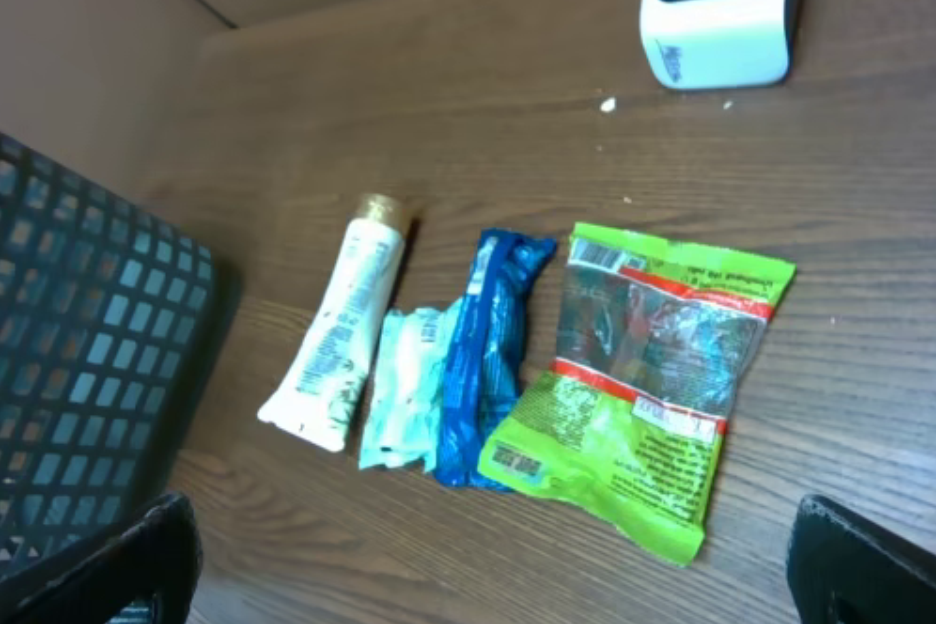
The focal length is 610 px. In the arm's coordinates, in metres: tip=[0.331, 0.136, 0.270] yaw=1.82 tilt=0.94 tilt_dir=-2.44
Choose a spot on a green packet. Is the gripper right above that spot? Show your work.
Green packet: at (606, 440)
Spot straight below the gripper: (768, 541)
Error right in the image ≈ -0.076 m
Error up in the image ≈ 0.054 m
Image right, in the arm's axes = (cos(yaw), sin(yaw)) = (cos(1.82), sin(1.82)) = (-0.247, 0.969)
Image up, in the arm's axes = (-sin(yaw), cos(yaw)) = (-0.969, -0.247)
Move = error right × image right + error up × image up = -0.076 × (-0.247, 0.969) + 0.054 × (-0.969, -0.247) = (-0.034, -0.087) m
Target = tip + move = (0.331, 0.136) + (-0.034, -0.087) = (0.297, 0.049) m
Distance to move = √((-0.034)² + (-0.087)²) = 0.093 m
Lined up (within 0.02 m)? 0.093 ≥ 0.02, so no
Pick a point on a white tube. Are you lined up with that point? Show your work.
White tube: at (311, 406)
Spot straight below the gripper: (768, 541)
Error right in the image ≈ -0.319 m
Error up in the image ≈ 0.100 m
Image right, in the arm's axes = (cos(yaw), sin(yaw)) = (cos(1.82), sin(1.82)) = (-0.247, 0.969)
Image up, in the arm's axes = (-sin(yaw), cos(yaw)) = (-0.969, -0.247)
Move = error right × image right + error up × image up = -0.319 × (-0.247, 0.969) + 0.100 × (-0.969, -0.247) = (-0.018, -0.334) m
Target = tip + move = (0.331, 0.136) + (-0.018, -0.334) = (0.313, -0.198) m
Distance to move = √((-0.018)² + (-0.334)²) = 0.334 m
Lined up (within 0.02 m)? 0.334 ≥ 0.02, so no
